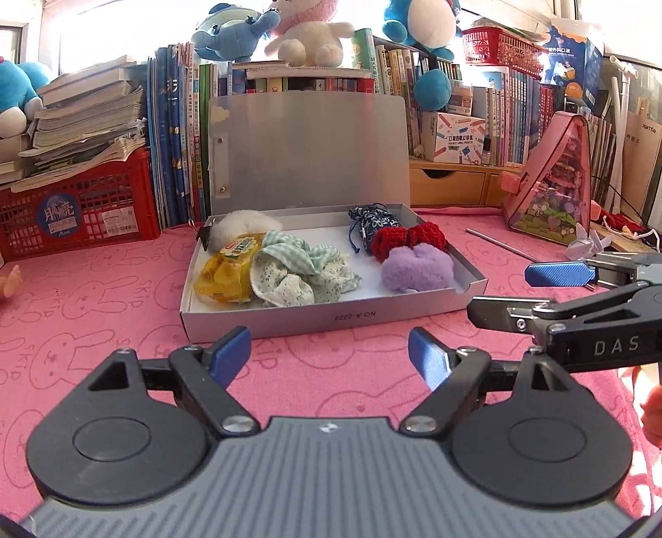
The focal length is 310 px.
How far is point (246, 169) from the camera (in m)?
0.436
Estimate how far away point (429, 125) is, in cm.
52.4
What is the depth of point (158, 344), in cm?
24.2
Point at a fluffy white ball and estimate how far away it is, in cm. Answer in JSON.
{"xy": [242, 225], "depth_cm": 38.0}
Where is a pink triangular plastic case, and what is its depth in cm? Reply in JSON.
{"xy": [558, 182], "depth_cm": 43.4}
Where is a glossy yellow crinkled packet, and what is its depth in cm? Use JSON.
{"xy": [225, 272], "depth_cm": 27.2}
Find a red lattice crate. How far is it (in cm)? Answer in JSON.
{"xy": [78, 206], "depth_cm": 37.0}
